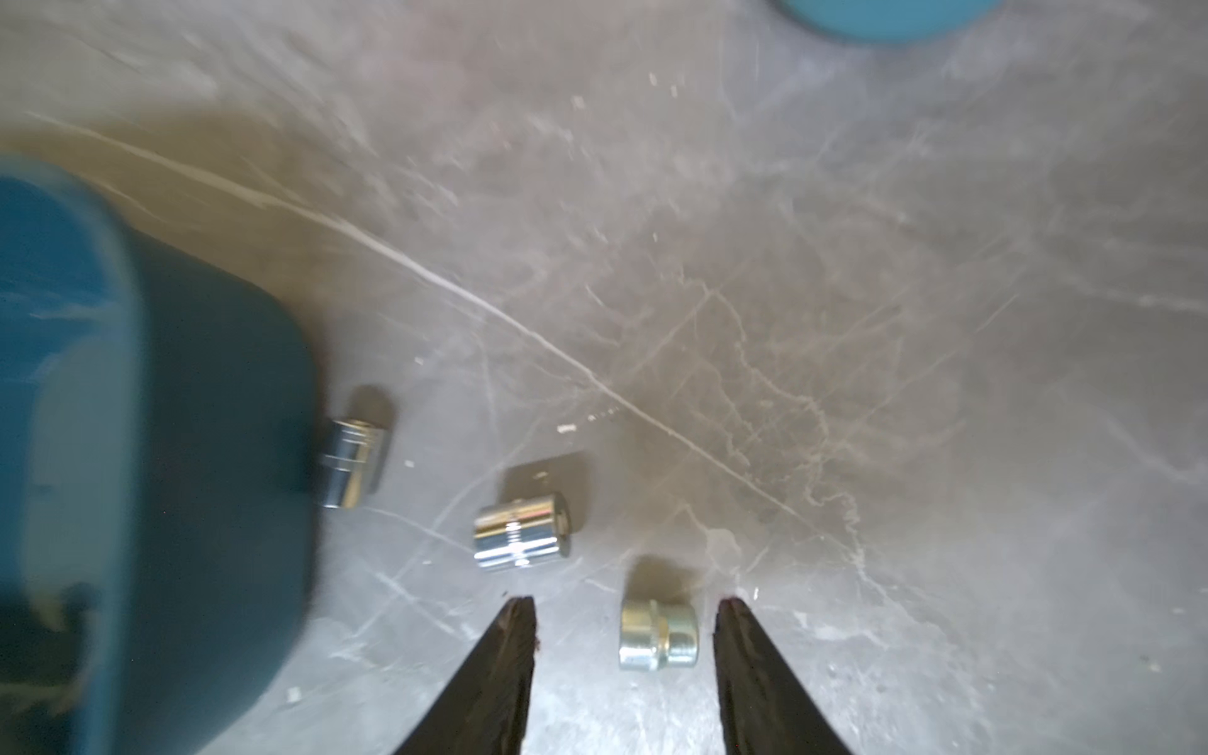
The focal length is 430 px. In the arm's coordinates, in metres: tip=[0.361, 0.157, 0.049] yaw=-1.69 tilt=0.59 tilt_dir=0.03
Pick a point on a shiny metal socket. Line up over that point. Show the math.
Shiny metal socket: at (660, 638)
Spot straight below the gripper: (629, 560)
Gap right in the picture ≈ 0.010 m
Gap up in the picture ≈ -0.020 m
Picture right, in the arm's axes = (cos(yaw), sin(yaw)) = (cos(-1.69), sin(-1.69)) = (-0.119, -0.993)
Picture up, in the arm's axes = (-sin(yaw), cos(yaw)) = (0.993, -0.119)
Move = gap right · picture right + gap up · picture up = 0.010 · (-0.119, -0.993) + (-0.020) · (0.993, -0.119) = (-0.021, -0.008) m
Target = tip + move = (0.361, 0.157) + (-0.021, -0.008) = (0.340, 0.149) m
Length of the move = √((-0.021)² + (-0.008)²) = 0.022 m
Lined up before moving (within 0.02 m)? 0.022 ≥ 0.02, so no
